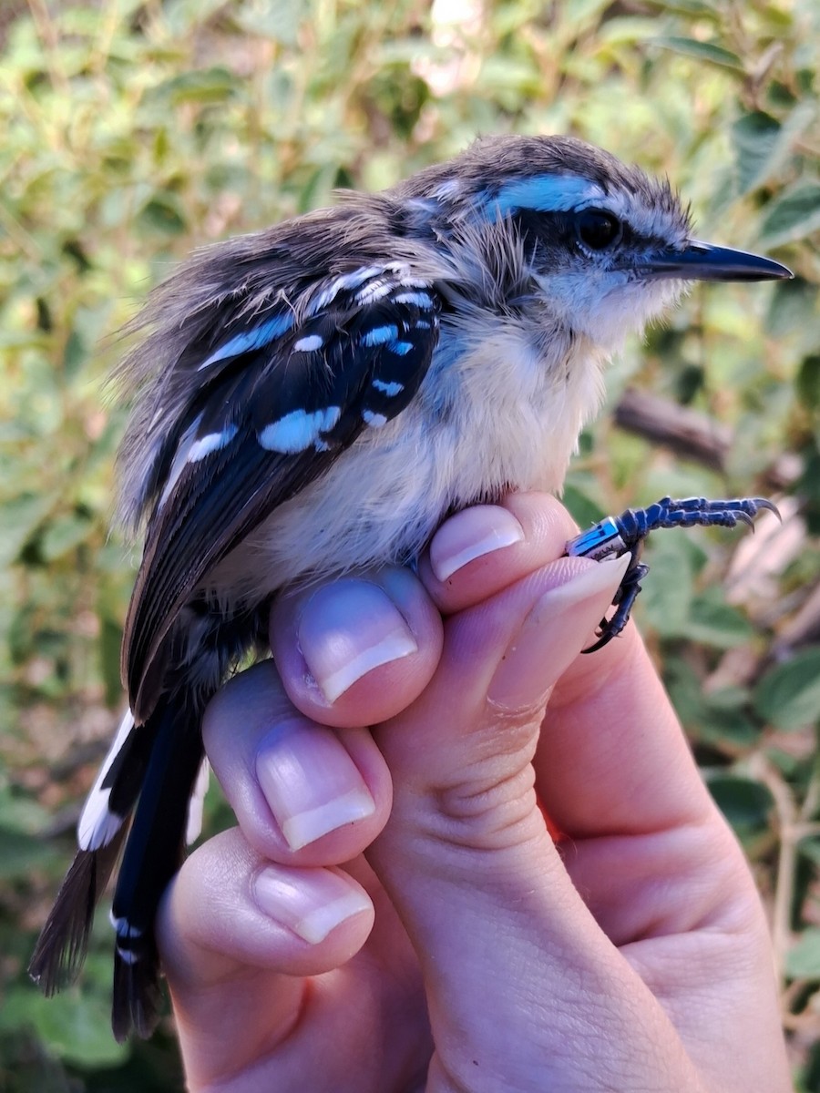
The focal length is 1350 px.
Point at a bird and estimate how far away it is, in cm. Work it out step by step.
Position in the image: (351, 449)
Opposite edges: (29, 967), (580, 141)
Apparent span = √((580 − 29)² + (967 − 141)²) = 993 px
Real span ≈ 10.4 cm
Depth = focal length × real span / apparent span = 1350 × 10.4 / 993 = 14.1 cm
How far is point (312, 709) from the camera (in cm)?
13.5
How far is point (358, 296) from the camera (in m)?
0.132
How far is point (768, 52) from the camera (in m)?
0.156
